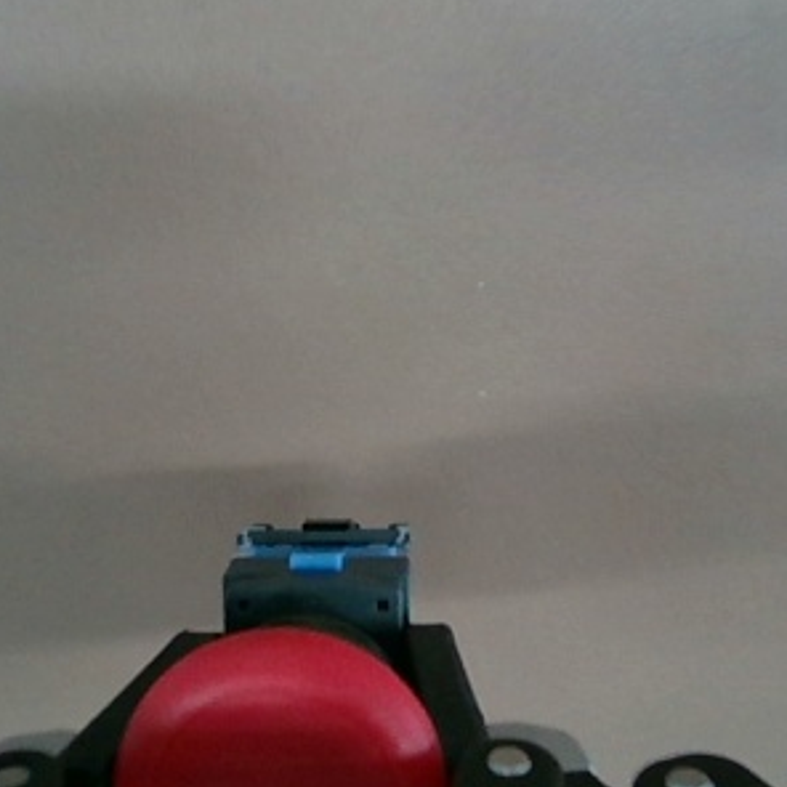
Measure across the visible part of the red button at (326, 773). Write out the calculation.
Physical size ≈ 3.8 cm
Opposite edges: (115, 773), (445, 773)
Size in pixels = 445 − 115 = 330 px
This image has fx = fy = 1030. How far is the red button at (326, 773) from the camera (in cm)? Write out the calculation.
Depth = focal length × physical size / size in pixels = 1030 × 3.8 / 330 = 11.9 cm
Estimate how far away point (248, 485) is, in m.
0.222
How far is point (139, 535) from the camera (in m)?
0.223
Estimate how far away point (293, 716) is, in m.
0.118
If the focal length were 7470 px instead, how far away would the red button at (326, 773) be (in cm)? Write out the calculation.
Depth = focal length × physical size / size in pixels = 7470 × 3.8 / 330 = 86.0 cm
